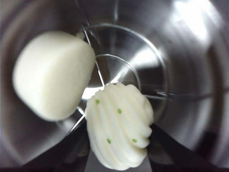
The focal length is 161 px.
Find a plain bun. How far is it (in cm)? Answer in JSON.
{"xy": [52, 73], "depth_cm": 9.5}
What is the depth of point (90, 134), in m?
0.101
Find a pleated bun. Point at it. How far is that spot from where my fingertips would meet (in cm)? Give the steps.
Where the fingertips would meet: pixel (118, 124), depth ≈ 12.3 cm
Pleated bun: pixel (118, 131), depth ≈ 9.3 cm
Forward = object depth − fingertip depth = 9.3 − 12.3 = -3.0 cm
Right of the fingertips ≈ 0.0 cm
Down from the fingertips ≈ -0.4 cm
Total distance = √(forward² + right² + down²) = √((-3.0)² + 0.0² + (-0.4)²) = 3.0 cm
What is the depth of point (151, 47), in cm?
12.7
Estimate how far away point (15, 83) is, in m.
0.108
